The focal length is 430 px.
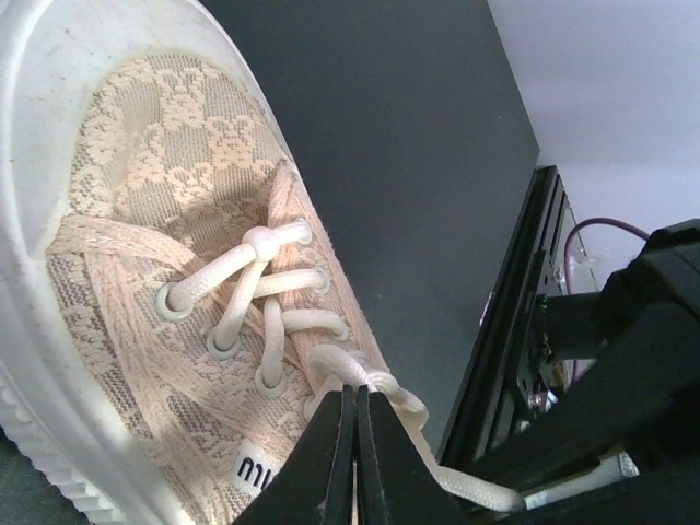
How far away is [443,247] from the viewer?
311 millimetres

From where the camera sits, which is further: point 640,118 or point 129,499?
point 640,118

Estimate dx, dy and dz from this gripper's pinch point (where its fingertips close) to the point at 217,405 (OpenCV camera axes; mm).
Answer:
(-32, -1, 3)

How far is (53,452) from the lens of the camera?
98 millimetres

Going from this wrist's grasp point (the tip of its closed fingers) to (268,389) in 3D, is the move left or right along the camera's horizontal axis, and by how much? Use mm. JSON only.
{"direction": "left", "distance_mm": 21}

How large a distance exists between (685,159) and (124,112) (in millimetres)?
680

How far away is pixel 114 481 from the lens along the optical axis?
0.09 meters

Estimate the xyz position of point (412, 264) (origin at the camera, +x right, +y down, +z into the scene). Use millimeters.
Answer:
(39, -1, 274)

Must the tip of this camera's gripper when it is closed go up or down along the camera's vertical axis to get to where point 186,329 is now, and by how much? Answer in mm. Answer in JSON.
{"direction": "up", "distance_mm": 18}

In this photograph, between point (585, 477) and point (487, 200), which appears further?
point (487, 200)

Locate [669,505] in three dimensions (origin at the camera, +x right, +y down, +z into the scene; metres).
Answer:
(0.064, 0.048, 0.085)

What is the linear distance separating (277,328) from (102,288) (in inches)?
1.69

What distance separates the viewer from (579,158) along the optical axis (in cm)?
60.9

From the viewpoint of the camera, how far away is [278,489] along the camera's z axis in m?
0.06

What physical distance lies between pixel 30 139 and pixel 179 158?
38 mm

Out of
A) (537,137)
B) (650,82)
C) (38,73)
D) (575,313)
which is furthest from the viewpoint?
(537,137)

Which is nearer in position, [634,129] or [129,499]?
[129,499]

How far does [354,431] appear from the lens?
0.07m

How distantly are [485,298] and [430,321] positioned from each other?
95 mm

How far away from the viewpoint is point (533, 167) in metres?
0.54

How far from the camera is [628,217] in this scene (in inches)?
24.84

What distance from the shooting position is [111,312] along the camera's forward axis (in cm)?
8.8

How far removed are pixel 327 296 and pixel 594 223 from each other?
0.65 metres

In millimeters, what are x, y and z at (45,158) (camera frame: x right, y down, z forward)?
(-60, -21, 83)

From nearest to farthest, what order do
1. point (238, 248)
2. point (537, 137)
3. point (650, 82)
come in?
point (238, 248) < point (650, 82) < point (537, 137)

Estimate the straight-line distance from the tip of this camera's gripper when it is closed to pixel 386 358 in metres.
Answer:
0.14

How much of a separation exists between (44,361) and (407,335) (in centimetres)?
19.7
